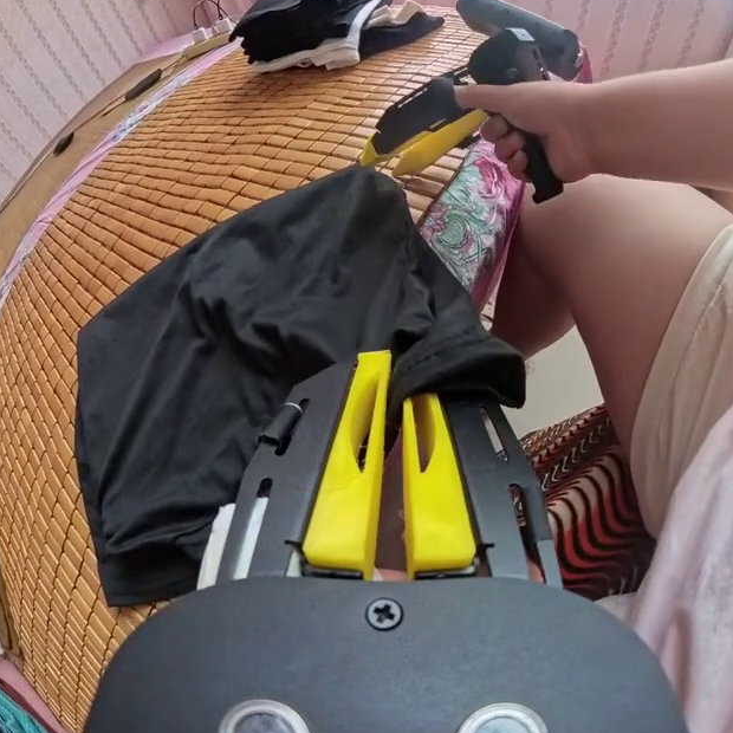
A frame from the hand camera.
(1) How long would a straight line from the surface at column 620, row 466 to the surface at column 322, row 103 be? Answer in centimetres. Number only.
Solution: 62.2
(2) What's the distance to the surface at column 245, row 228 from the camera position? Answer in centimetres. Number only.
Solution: 32.4
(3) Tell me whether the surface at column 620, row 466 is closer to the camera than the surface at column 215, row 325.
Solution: yes
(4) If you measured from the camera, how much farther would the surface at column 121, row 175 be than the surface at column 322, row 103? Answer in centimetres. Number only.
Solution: 8.2
